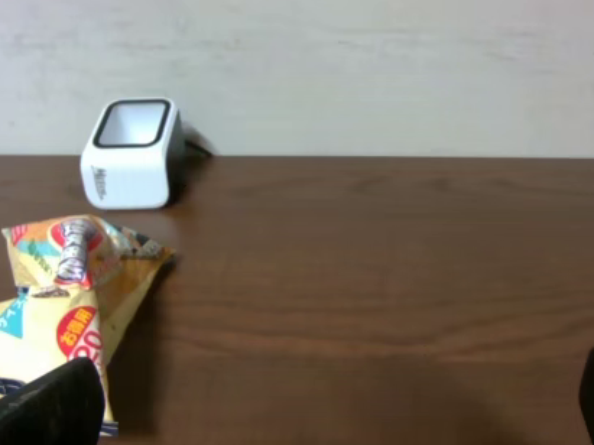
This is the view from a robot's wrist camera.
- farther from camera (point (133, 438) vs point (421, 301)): Point (421, 301).
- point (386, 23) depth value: 21 inches.
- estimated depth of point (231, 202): 20 inches.
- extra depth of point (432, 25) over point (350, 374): 9 inches.
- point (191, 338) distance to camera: 13 inches.
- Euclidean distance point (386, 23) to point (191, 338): 16 inches.
